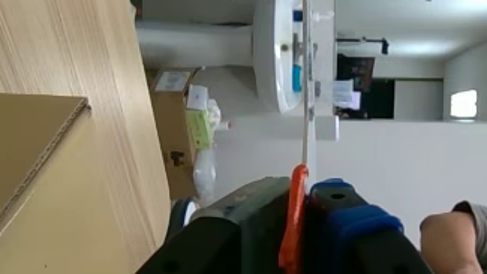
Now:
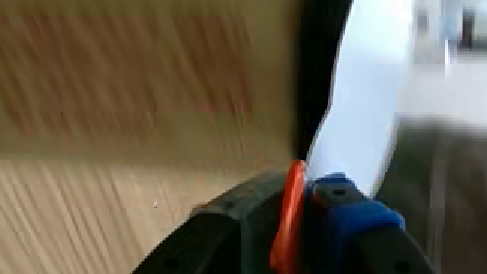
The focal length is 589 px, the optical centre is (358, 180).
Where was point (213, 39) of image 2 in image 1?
out of view
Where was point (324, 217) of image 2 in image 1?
on the gripper
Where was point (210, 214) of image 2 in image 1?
on the gripper
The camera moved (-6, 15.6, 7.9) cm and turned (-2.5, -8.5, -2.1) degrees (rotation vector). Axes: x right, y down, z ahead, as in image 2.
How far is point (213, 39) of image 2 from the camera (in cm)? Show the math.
Match in image 1: out of view, so can't triangulate
Estimated depth ≈ 12.9 cm
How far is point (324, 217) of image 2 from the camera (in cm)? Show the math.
Match in image 1: it moves with the camera, so can't triangulate
Estimated depth ≈ 9.8 cm
